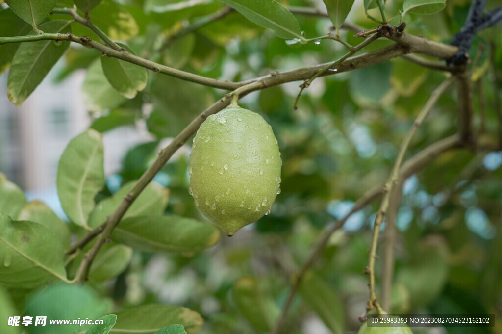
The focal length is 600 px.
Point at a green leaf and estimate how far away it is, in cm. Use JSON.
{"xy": [165, 233], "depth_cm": 40.9}
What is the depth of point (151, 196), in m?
0.453
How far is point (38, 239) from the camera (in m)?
0.362
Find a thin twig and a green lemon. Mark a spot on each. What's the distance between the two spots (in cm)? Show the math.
Thin twig: at (389, 191), depth ≈ 37.4 cm
Green lemon: at (234, 168), depth ≈ 31.8 cm
Difference across the image ≈ 9.6 cm
Depth difference = 37.4 − 31.8 = 5.6 cm
Distance = √(difference across the image² + depth difference²) = √(9.6² + 5.6²) = 11.1 cm
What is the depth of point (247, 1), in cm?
35.1
